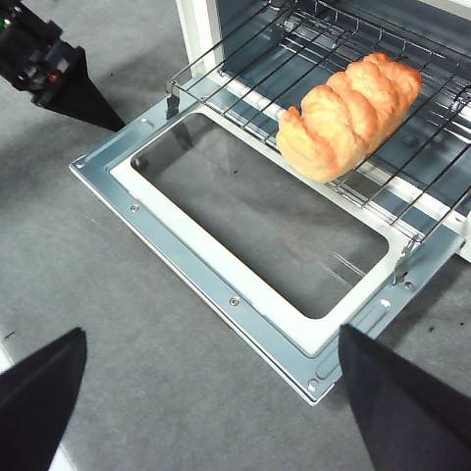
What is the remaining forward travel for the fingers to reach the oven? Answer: Approx. 236 mm.
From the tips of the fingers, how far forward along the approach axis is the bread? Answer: Approx. 201 mm.
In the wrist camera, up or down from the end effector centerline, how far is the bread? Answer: Up: 40 mm.
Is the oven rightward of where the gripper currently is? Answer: Yep.
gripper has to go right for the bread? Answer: Yep.
